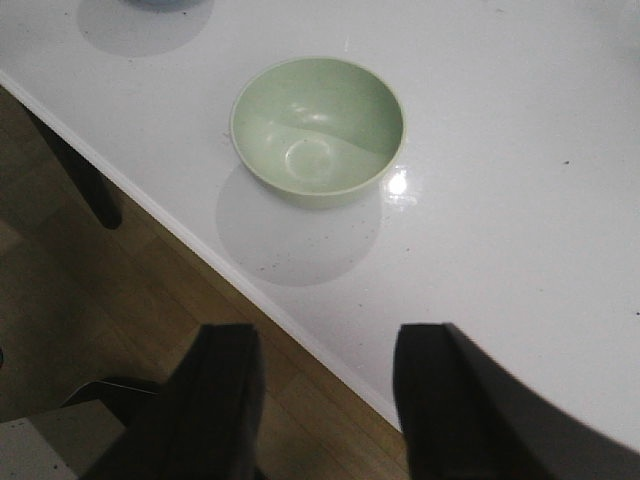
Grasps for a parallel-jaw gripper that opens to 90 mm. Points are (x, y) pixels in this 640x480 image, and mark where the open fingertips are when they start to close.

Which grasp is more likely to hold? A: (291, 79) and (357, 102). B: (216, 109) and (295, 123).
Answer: B

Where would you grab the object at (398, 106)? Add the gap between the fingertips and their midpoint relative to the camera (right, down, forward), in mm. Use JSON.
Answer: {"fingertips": [[321, 181], [338, 238]], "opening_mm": 51, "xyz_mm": [10, -15, 374]}

